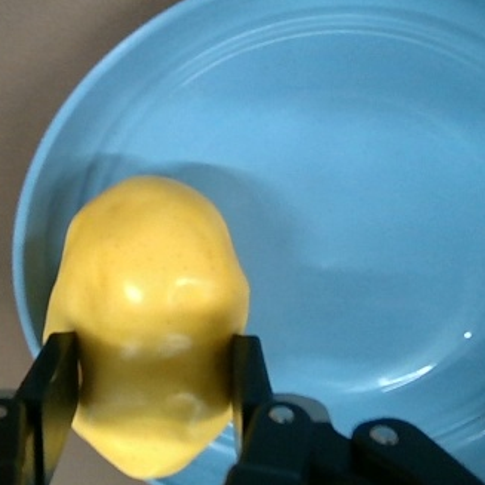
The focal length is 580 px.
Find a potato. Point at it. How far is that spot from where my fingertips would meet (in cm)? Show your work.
Where the fingertips would meet: pixel (157, 367), depth ≈ 16.4 cm
Potato: pixel (149, 319), depth ≈ 14.3 cm
Ahead = object depth - fingertip depth = 14.3 - 16.4 = -2.1 cm
Right of the fingertips ≈ -0.1 cm
Down from the fingertips ≈ -1.9 cm
Total distance = √(ahead² + right² + down²) = √((-2.1)² + (-0.1)² + (-1.9)²) = 2.8 cm
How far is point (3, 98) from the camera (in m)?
0.181
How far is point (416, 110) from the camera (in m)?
0.169
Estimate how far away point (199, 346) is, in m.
0.147
